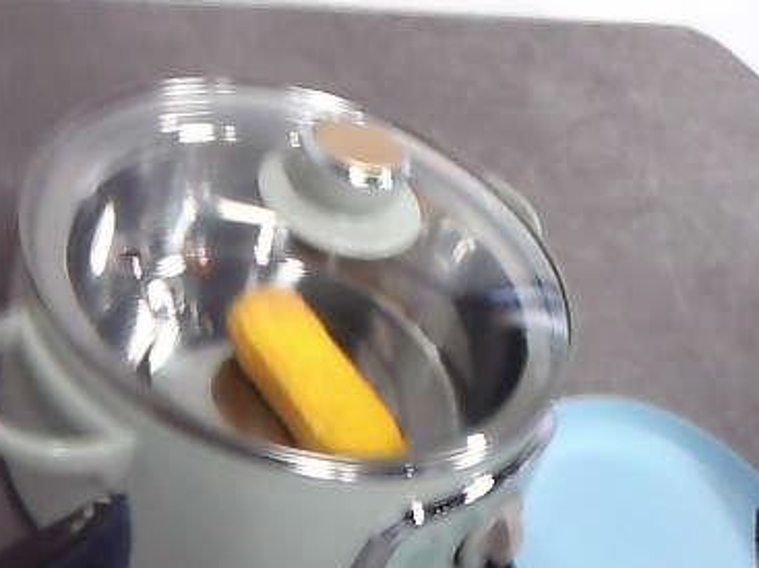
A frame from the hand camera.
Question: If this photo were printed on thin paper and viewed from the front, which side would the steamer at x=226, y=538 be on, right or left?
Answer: Left

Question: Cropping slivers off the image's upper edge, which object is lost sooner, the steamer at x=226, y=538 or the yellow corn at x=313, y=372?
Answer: The yellow corn

